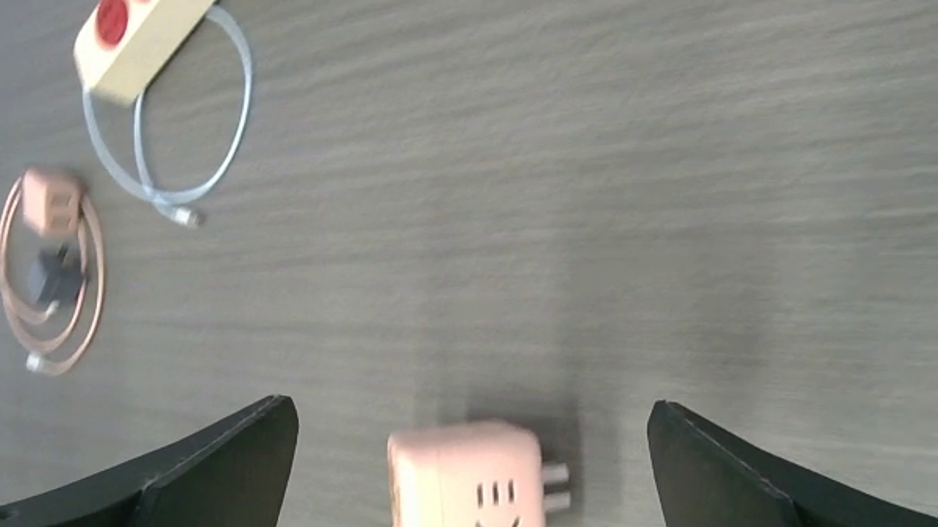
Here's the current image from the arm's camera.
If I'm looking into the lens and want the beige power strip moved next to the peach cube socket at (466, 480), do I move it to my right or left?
left
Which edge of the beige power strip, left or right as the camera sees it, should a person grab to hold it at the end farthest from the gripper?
left
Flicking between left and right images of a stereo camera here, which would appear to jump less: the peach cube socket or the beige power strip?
the beige power strip
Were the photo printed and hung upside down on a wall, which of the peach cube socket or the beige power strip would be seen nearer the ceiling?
the peach cube socket
